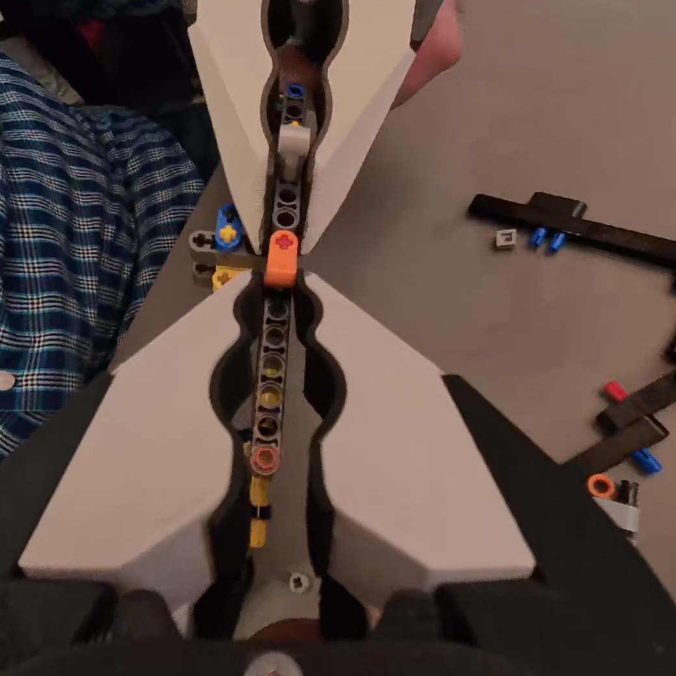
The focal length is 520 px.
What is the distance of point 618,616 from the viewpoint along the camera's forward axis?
6.4 centimetres

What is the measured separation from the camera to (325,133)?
0.142 metres

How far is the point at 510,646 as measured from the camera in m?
0.060

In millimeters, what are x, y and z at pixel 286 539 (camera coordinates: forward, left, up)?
(229, 25, -87)

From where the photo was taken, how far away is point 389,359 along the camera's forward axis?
3.98 inches

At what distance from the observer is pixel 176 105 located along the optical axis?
407 mm

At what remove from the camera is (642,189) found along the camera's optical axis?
0.236 meters

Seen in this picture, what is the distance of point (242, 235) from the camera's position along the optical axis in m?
0.152

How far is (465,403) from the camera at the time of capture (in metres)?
0.092

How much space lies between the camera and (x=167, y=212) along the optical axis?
0.344 m
